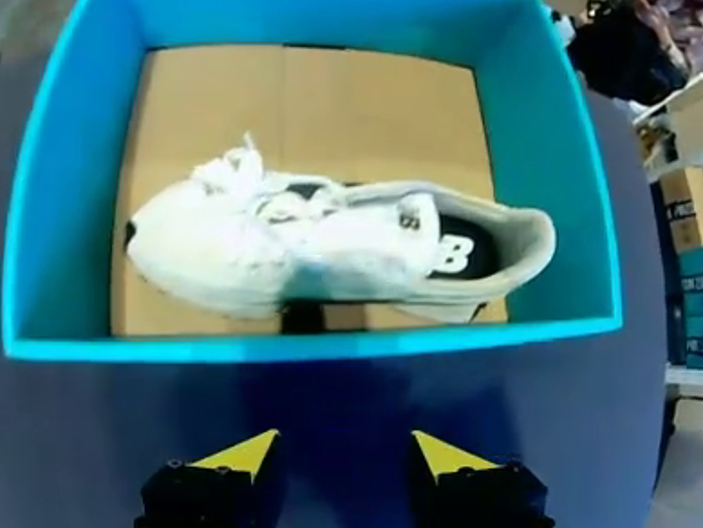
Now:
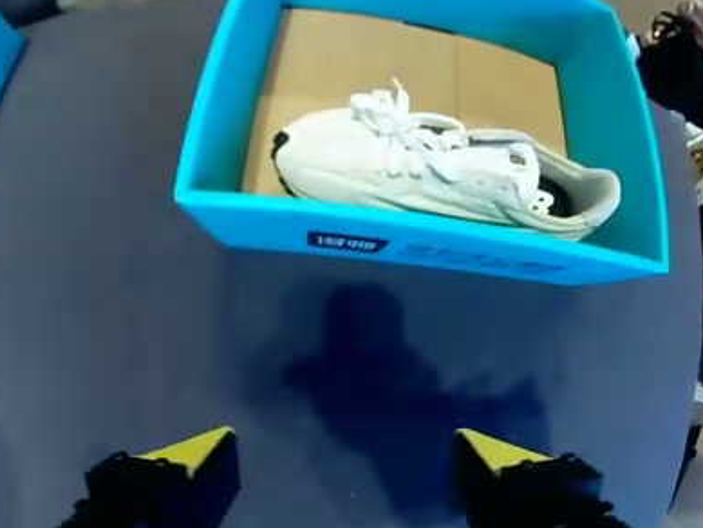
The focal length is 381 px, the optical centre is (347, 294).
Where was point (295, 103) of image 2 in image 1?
[159, 172]
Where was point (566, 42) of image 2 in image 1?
[484, 40]
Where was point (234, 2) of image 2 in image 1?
[49, 76]
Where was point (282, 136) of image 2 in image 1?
[130, 227]
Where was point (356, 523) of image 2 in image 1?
out of view
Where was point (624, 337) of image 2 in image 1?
[576, 374]
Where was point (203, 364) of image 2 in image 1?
[109, 471]
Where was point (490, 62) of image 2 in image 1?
[392, 77]
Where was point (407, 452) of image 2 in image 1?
out of view
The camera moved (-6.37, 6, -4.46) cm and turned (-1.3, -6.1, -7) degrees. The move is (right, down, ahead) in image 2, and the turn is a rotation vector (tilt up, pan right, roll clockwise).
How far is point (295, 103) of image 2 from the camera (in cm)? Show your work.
Match in image 1: (159, 172)
Lens distortion: too large to triangulate
Depth ~ 34.6 cm
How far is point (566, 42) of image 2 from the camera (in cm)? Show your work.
Match in image 1: (484, 40)
Lens distortion: too large to triangulate
Depth ~ 33.1 cm
